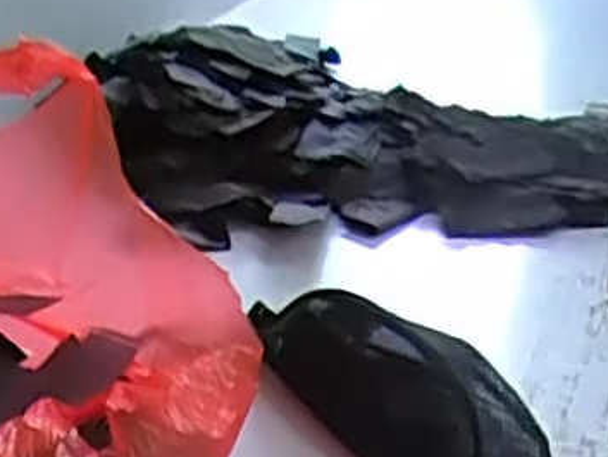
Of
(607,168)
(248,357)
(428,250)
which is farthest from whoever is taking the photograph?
(607,168)

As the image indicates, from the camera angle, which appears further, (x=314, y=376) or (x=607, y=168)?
(x=607, y=168)

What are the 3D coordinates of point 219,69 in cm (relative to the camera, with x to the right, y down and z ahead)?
(-10.6, -19.7, 134.1)

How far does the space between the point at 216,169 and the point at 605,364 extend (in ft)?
1.659

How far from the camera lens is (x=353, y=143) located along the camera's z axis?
1.249 m

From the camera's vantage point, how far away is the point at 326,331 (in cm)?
85.1

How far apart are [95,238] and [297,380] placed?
0.198 m

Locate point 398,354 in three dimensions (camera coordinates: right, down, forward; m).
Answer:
(0.074, 0.099, 0.837)

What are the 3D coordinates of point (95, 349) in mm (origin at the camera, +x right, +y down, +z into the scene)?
(-169, 98, 854)

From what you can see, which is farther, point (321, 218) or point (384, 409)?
point (321, 218)

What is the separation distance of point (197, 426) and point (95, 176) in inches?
10.02

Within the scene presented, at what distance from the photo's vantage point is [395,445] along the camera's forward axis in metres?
0.830

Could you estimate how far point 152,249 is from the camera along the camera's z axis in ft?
2.746

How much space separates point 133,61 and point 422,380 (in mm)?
689

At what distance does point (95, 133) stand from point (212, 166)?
1.370 feet

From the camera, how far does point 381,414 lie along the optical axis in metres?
0.834

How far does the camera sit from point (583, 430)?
33.16 inches

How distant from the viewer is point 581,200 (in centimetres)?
119.0

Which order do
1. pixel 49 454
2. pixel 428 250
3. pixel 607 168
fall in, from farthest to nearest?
1. pixel 607 168
2. pixel 428 250
3. pixel 49 454

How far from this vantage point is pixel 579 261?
110.3 centimetres

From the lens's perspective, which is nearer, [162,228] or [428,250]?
[162,228]

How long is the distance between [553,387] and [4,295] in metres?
0.461

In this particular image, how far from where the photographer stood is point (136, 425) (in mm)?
662
